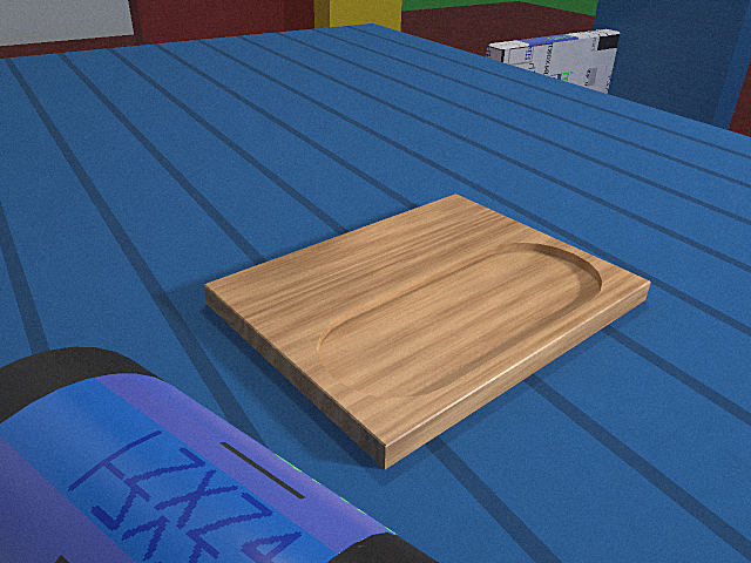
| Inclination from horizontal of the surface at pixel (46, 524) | 24° |
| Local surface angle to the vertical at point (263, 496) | 68° |
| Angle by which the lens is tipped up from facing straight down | 58° |
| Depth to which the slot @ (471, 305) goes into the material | 4 millimetres |
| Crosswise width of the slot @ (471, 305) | 55 millimetres |
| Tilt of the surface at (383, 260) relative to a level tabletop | 0° |
